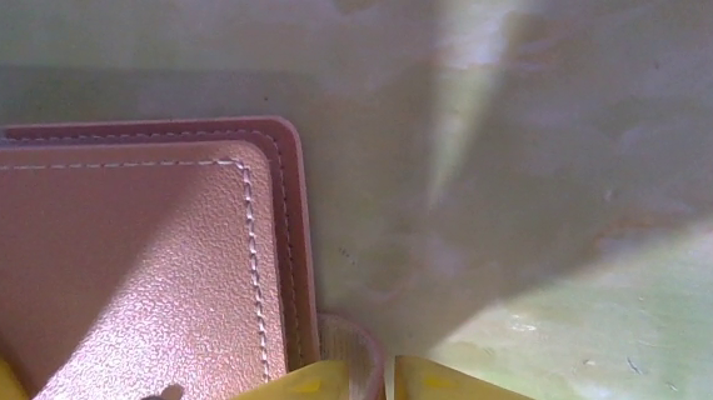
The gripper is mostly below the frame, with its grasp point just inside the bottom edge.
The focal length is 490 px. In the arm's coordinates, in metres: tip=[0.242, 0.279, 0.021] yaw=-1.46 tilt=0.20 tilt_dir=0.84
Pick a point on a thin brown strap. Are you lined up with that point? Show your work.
Thin brown strap: pixel (362, 354)
Going straight down, the gripper lands at: (371, 381)
Gap right in the picture ≈ -0.003 m
Gap up in the picture ≈ 0.000 m
Picture right, in the arm's axes = (cos(yaw), sin(yaw)) = (cos(-1.46), sin(-1.46)) = (0.111, -0.994)
Picture up, in the arm's axes = (-sin(yaw), cos(yaw)) = (0.994, 0.111)
Move = gap right × picture right + gap up × picture up = -0.003 × (0.111, -0.994) + 0.000 × (0.994, 0.111) = (0.000, 0.003) m
Goal = tip + move = (0.242, 0.279) + (0.000, 0.003) = (0.242, 0.282) m
Length of the move = √(0.000² + 0.003²) = 0.003 m
Lined up (within 0.02 m)? 0.003 < 0.02, so yes
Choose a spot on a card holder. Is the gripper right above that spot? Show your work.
Card holder: pixel (120, 253)
Going straight down, the gripper lands at: (371, 381)
Gap right in the picture ≈ -0.041 m
Gap up in the picture ≈ 0.029 m
Picture right, in the arm's axes = (cos(yaw), sin(yaw)) = (cos(-1.46), sin(-1.46)) = (0.111, -0.994)
Picture up, in the arm's axes = (-sin(yaw), cos(yaw)) = (0.994, 0.111)
Move = gap right × picture right + gap up × picture up = -0.041 × (0.111, -0.994) + 0.029 × (0.994, 0.111) = (0.024, 0.044) m
Goal = tip + move = (0.242, 0.279) + (0.024, 0.044) = (0.266, 0.323) m
Length of the move = √(0.024² + 0.044²) = 0.050 m
Lined up (within 0.02 m)? 0.050 ≥ 0.02, so no
